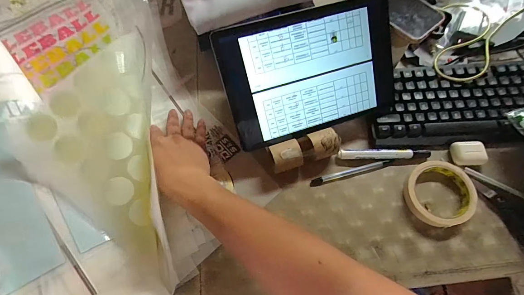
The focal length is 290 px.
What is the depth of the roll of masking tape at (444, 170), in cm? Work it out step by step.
Opposite edges: (402, 195), (477, 195)
True size ≈ 10.9 cm
Size in pixels = 477 - 402 = 75 px
Depth = focal length * true size / size in pixels = 290 * 10.9 / 75 = 42.1 cm
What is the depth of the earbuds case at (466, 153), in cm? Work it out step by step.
Opposite edges: (449, 154), (487, 152)
True size ≈ 5.7 cm
Size in pixels = sqrt((487 - 449)^2 + (154 - 152)^2) = 38 px
Depth = focal length * true size / size in pixels = 290 * 5.7 / 38 = 43.5 cm
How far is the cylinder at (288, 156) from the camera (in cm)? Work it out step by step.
Opposite edges: (273, 160), (302, 151)
True size ≈ 4.5 cm
Size in pixels = sqrt((302 - 273)^2 + (160 - 151)^2) = 30 px
Depth = focal length * true size / size in pixels = 290 * 4.5 / 30 = 43.5 cm
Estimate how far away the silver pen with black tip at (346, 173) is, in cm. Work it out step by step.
Opposite edges: (309, 184), (393, 161)
True size ≈ 13.4 cm
Size in pixels = sqrt((393 - 309)^2 + (184 - 161)^2) = 87 px
Depth = focal length * true size / size in pixels = 290 * 13.4 / 87 = 44.7 cm
